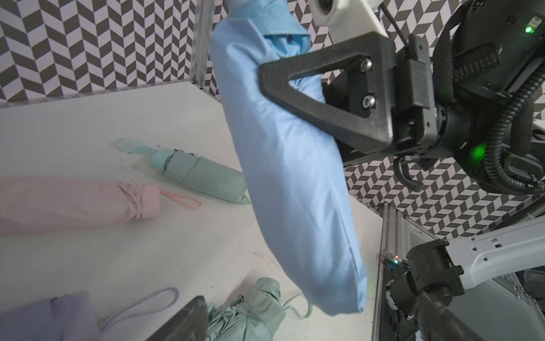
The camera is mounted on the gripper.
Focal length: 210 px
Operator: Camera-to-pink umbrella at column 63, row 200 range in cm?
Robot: 29.6cm.
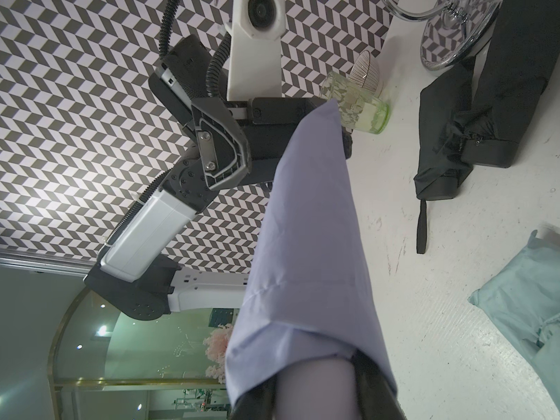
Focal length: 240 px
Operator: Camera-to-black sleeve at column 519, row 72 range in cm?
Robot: 20.2cm.
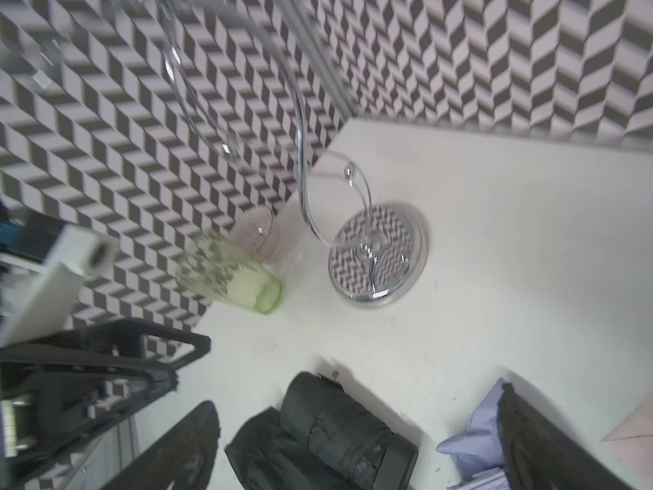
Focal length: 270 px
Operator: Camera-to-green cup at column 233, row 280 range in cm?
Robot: 39.5cm.
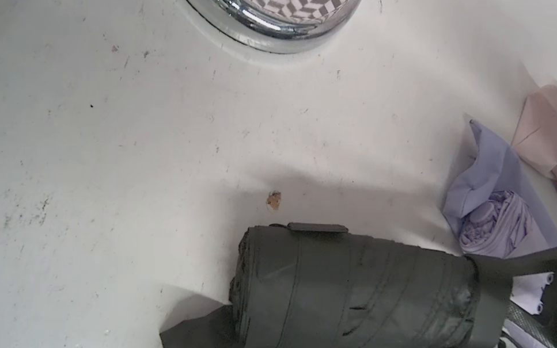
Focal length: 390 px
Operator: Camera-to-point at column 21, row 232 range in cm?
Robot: 18.5cm.
